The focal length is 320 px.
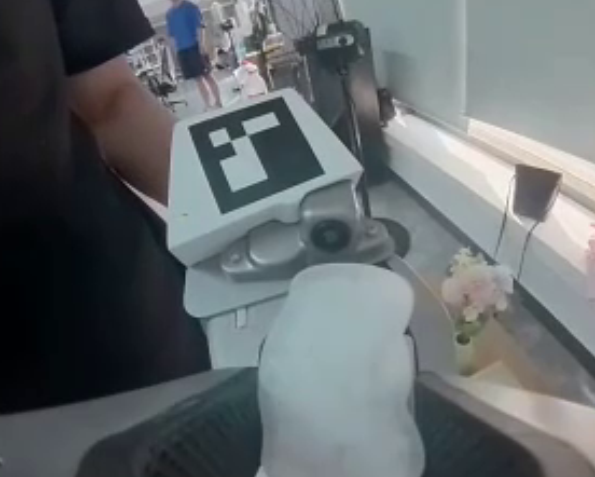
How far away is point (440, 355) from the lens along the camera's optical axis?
13.3 centimetres

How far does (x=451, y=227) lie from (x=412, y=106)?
2.810ft

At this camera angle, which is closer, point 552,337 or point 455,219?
point 552,337

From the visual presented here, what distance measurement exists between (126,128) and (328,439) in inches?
12.21

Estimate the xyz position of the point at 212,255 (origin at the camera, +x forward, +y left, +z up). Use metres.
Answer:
(0.157, 0.041, -0.008)

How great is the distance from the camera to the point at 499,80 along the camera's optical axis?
1.087m

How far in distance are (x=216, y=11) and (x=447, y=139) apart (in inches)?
172.36

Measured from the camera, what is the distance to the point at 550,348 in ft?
3.304

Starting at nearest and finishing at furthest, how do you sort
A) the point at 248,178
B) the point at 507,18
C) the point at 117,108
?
the point at 248,178 → the point at 117,108 → the point at 507,18

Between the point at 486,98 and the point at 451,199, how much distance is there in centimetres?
52.7

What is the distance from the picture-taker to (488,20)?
0.999 metres

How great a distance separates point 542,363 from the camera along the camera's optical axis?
38.96 inches

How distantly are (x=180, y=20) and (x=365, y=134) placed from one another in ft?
10.458

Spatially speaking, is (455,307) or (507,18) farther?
(507,18)

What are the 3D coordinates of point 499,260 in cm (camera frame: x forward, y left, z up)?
(126.2, -87.8, -10.8)

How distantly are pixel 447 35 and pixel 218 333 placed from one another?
1.697 m

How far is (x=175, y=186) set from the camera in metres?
0.147

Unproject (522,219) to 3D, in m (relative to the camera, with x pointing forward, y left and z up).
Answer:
(1.059, -0.854, 0.063)

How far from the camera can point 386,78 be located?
83.15 inches

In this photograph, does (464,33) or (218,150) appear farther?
(464,33)

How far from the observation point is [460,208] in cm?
145.3

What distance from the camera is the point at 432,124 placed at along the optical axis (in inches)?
74.68

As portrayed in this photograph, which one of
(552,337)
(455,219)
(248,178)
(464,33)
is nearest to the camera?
(248,178)
